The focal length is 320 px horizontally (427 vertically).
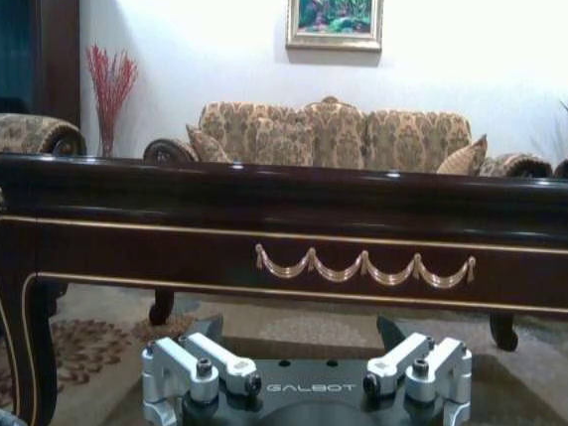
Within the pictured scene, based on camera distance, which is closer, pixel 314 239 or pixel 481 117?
pixel 314 239

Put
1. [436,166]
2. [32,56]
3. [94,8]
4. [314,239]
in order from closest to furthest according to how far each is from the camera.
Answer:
[314,239]
[436,166]
[32,56]
[94,8]

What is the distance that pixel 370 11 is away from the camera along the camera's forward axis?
8.351ft

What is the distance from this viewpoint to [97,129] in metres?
2.741

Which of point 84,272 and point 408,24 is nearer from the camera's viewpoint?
point 84,272

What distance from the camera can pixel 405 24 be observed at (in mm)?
2544

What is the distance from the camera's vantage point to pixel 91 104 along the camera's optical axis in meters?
2.736

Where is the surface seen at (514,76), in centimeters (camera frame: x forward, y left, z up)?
(249.2, -180.9, 79.8)

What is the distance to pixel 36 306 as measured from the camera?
721mm

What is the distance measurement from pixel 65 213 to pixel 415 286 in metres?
0.755

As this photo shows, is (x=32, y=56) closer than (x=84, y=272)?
No

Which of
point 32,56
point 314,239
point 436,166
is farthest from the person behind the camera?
point 32,56

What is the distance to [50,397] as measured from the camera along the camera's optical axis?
0.741 metres

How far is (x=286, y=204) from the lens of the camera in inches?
26.01

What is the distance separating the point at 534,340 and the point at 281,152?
5.087 feet

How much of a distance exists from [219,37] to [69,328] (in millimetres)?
2006

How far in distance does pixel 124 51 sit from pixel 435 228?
2834 mm

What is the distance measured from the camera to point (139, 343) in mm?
1208

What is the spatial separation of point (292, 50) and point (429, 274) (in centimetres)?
225.8

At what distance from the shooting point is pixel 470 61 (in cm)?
251.5

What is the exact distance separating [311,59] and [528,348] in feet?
6.679

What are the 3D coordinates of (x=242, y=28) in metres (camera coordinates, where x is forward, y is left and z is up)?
(2.633, 0.331, 1.136)

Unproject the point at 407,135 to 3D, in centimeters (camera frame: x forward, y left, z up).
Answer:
(226.7, -88.1, 41.3)
